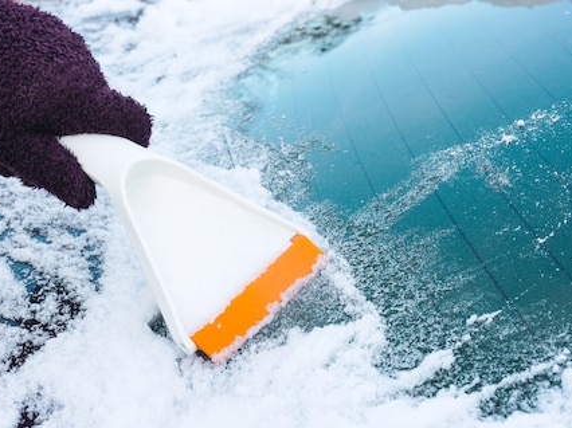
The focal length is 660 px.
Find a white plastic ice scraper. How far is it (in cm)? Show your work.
Location: (198, 244)
Edges: (82, 134), (270, 314)
Span in pixels = sqrt((270 - 82)**2 + (314 - 134)**2) = 260 px
Real span ~ 15.8 cm
Depth = focal length * real span / span in pixels = 660 * 15.8 / 260 = 40.1 cm
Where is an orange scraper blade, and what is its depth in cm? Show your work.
Location: (258, 299)
Edges: (204, 353), (314, 244)
Span in pixels = sqrt((314 - 204)**2 + (353 - 244)**2) = 155 px
Real span ~ 9.3 cm
Depth = focal length * real span / span in pixels = 660 * 9.3 / 155 = 39.6 cm
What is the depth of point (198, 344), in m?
0.380
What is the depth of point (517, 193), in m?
0.411
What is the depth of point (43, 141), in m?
0.362
